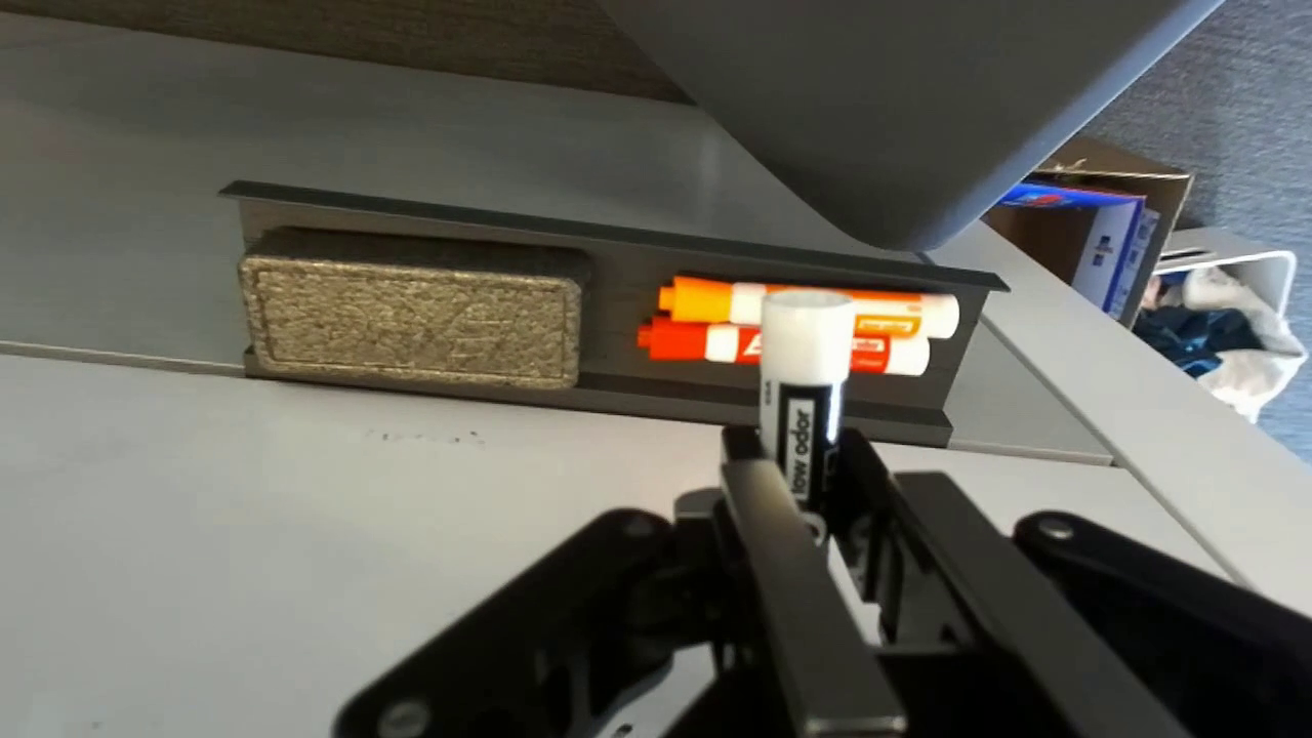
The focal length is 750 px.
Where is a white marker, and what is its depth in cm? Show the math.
Position in the image: (808, 316)
Endpoints: (761, 399), (842, 401)
Size in pixels = sqrt((842 - 761)^2 + (401 - 399)^2) = 81 px
True size ≈ 1.6 cm
Distance from the camera = focal length * true size / size in pixels = 750 * 1.6 / 81 = 14.8 cm
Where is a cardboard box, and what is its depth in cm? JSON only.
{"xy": [1091, 165], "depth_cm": 98.3}
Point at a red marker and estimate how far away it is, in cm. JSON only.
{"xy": [677, 341], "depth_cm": 30.8}
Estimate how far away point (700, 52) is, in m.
0.429
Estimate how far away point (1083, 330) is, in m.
0.498
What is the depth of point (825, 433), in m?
0.148
